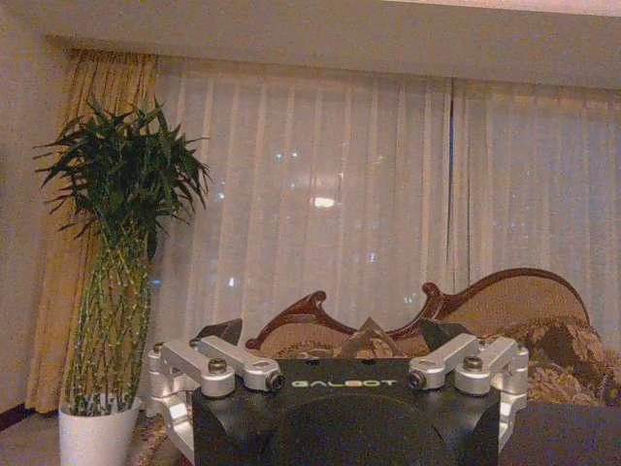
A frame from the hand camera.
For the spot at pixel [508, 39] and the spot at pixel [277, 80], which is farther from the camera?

The spot at pixel [277, 80].

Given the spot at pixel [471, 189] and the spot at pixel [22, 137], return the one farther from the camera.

The spot at pixel [471, 189].

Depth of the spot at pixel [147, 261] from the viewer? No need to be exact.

2.0 m.

